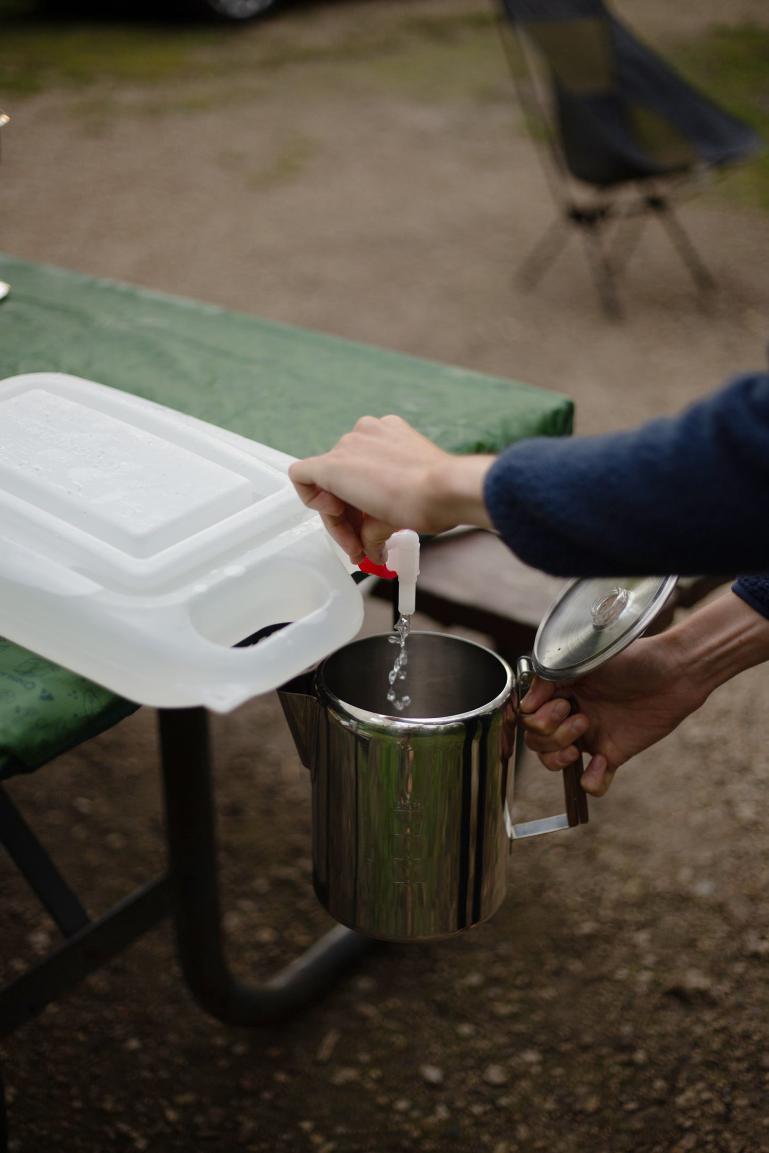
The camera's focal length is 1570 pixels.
In reality, the kettle handle at (570,774) is 6.2 cm wide.
distance from the kettle spout at (301,714) to the kettle lid at (596,622) is roughly 19.8 cm
